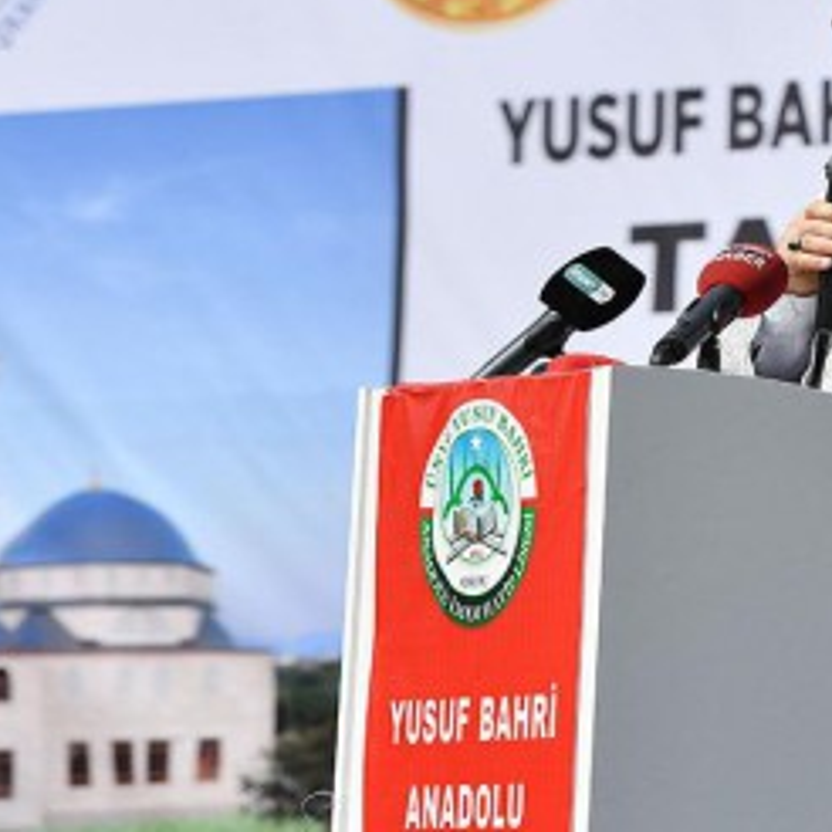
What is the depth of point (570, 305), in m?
6.543
